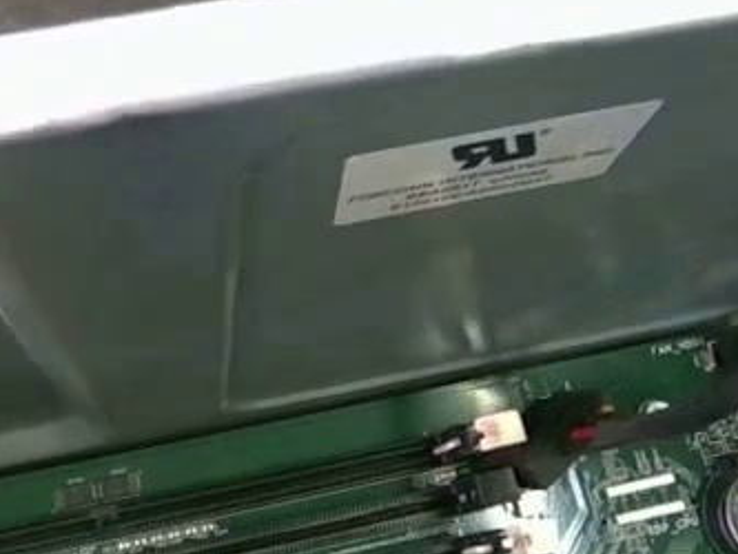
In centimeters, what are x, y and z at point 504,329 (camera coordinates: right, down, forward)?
(2.4, 0.9, 16.2)

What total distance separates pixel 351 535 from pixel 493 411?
0.040 meters

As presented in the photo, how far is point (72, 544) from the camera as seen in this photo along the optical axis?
16.6 cm

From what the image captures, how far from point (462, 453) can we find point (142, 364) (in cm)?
7.4

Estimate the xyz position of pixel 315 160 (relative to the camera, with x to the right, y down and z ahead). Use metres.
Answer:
(-0.005, -0.010, 0.078)

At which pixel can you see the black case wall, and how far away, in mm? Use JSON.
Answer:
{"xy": [205, 233], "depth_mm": 87}

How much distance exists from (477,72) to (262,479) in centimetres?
14.4

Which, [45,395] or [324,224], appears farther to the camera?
[45,395]

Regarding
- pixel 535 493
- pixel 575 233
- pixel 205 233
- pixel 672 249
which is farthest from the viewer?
pixel 535 493

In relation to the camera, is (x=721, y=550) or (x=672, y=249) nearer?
(x=672, y=249)

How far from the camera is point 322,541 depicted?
0.574 ft

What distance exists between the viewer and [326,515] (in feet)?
0.580

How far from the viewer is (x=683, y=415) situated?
0.147 metres

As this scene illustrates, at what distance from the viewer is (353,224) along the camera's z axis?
0.311 ft

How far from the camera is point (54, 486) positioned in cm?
17.0

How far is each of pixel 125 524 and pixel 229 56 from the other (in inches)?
5.84

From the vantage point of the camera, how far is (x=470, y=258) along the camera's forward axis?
117mm

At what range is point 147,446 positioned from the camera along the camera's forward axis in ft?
0.582
